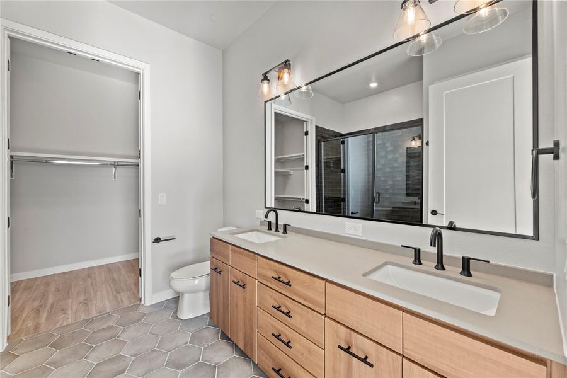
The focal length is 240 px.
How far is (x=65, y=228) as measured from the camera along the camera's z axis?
332 cm

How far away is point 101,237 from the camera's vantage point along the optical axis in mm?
3598

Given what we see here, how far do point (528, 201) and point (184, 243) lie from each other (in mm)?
2845

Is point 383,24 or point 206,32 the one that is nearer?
point 383,24

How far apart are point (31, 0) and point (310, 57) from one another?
2270 mm

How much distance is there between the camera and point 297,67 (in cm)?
201

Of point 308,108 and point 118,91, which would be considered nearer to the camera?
point 308,108

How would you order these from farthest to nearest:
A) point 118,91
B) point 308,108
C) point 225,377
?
point 118,91
point 308,108
point 225,377

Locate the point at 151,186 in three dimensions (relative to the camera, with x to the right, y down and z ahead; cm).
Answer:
(-139, -3, 249)

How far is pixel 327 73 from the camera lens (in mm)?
1765

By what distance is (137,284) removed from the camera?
2.94 m

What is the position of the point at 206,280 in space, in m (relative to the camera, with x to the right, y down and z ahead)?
(-0.71, 0.84, 2.18)

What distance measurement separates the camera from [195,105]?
111 inches

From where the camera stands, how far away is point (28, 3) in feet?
6.14

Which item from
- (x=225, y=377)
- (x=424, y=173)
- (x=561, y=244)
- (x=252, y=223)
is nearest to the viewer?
(x=561, y=244)

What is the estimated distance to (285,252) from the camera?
1396 mm

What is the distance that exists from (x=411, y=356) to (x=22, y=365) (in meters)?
2.43

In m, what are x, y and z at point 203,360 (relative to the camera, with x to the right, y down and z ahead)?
(-0.56, 1.21, 1.66)

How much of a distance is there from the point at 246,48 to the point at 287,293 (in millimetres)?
2568

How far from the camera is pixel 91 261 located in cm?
352

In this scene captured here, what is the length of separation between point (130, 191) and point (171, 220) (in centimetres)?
178

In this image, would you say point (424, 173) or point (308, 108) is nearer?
point (424, 173)

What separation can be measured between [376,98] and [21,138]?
4.17 metres
